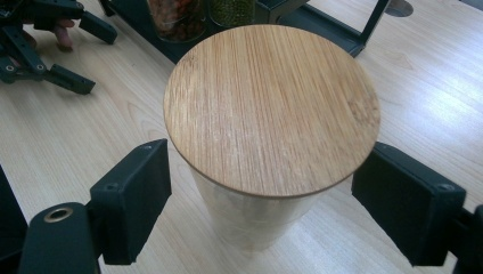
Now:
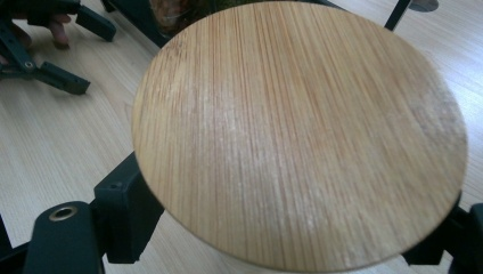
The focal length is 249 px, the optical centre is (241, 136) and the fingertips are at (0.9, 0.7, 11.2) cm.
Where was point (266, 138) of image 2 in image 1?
[253, 121]
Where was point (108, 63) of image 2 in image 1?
[110, 64]
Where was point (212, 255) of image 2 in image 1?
[210, 233]
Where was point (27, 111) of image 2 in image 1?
[36, 109]
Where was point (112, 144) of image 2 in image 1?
[117, 139]
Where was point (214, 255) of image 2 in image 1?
[212, 233]
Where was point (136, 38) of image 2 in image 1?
[135, 41]
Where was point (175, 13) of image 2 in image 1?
[173, 18]
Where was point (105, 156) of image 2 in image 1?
[111, 150]
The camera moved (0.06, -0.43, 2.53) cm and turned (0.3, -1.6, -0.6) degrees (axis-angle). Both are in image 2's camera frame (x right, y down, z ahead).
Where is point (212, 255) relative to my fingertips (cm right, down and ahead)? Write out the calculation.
Match in image 1: (210, 233)
Lens distortion: small
Corrected for the turn = (210, 233) rotated by (-0.3, 1.6, 0.6) degrees = (216, 234)
Parallax in y = 234 - 255 = -21 px
Pixels from centre = 234 - 136 = 98 px
Depth = (focal length * move down - pixels from centre * move ahead) / parallax = (249 * (-0.43) - 98 * 2.53) / (-21) = (-107.07 - 247.94) / (-21) = -355.01 / (-21) = 16.9 cm
Right of the camera = (x - centre x) * depth / focal length = (212 - 241) * 16.9 / 249 = -2.0 cm
Down from the camera = (y - centre y) * depth / focal length = (255 - 136) * 16.9 / 249 = 8.1 cm
Offset = (right, down, depth) - fingertips = (-2.0, 8.1, 16.9) - (0.9, 0.7, 11.2) = (-2.9, 7.4, 5.7) cm
Is that point where the fingertips would close? no
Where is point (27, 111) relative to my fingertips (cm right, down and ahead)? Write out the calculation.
Match in image 1: (36, 109)
Lens distortion: small
Corrected for the turn = (36, 109) rotated by (-0.3, 1.6, 0.6) degrees = (48, 109)
Parallax in x = 48 - 27 = 21 px
Pixels from centre = 48 - 241 = -193 px
Depth = (focal length * move right - pixels from centre * move ahead) / parallax = (249 * 0.06 - (-193) * 2.53) / 21 = (14.94 - (-488.29)) / 21 = 503.23 / 21 = 24.0 cm
Right of the camera ~ -20.8 cm
Down from the camera ~ -2.5 cm
Offset = (right, down, depth) - fingertips = (-20.8, -2.5, 24.0) - (0.9, 0.7, 11.2) = (-21.7, -3.2, 12.8) cm
Is that point where the fingertips would close? no
